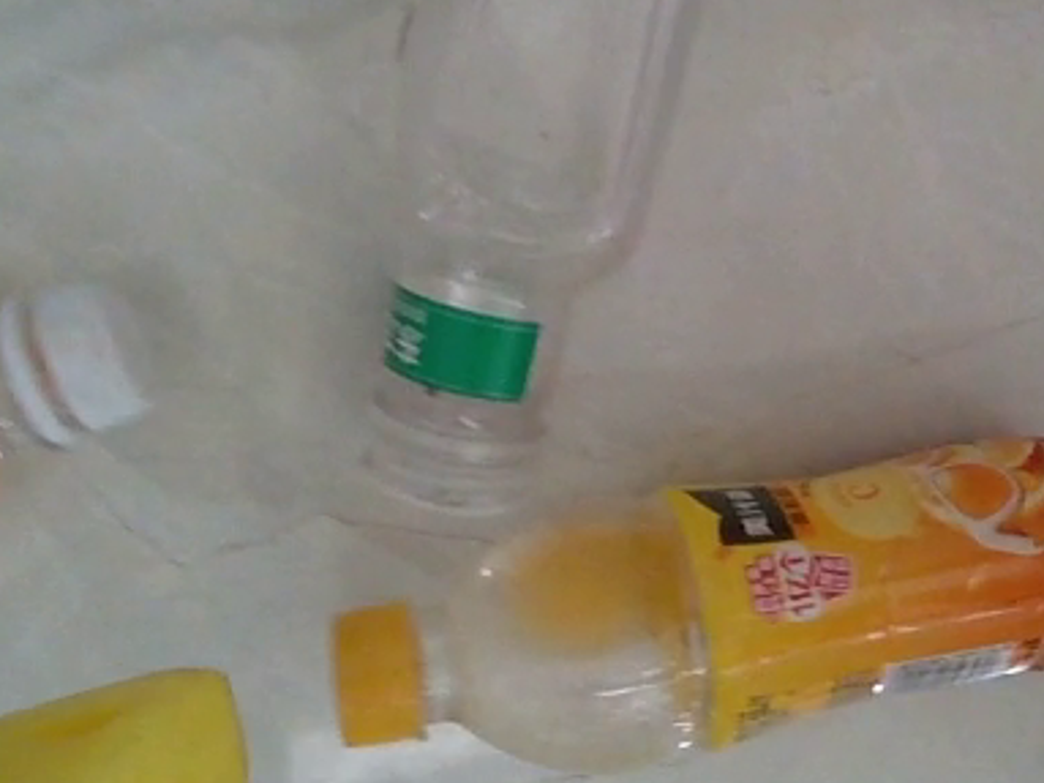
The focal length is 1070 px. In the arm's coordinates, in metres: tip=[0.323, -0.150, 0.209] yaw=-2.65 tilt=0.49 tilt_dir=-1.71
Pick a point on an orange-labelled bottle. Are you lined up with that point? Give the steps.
Orange-labelled bottle: pixel (909, 577)
Spot straight below the gripper: (475, 438)
Gap right in the image ~ 0.096 m
Gap up in the image ~ -0.034 m
Image right, in the arm's axes = (cos(yaw), sin(yaw)) = (cos(-2.65), sin(-2.65)) = (-0.882, -0.472)
Image up, in the arm's axes = (-sin(yaw), cos(yaw)) = (0.472, -0.882)
Move = gap right * image right + gap up * image up = 0.096 * (-0.882, -0.472) + (-0.034) * (0.472, -0.882) = (-0.101, -0.015) m
Target = tip + move = (0.323, -0.150) + (-0.101, -0.015) = (0.222, -0.165) m
Distance to move = sqrt((-0.101)**2 + (-0.015)**2) = 0.102 m
Lined up (within 0.02 m)? 0.102 >= 0.02, so no
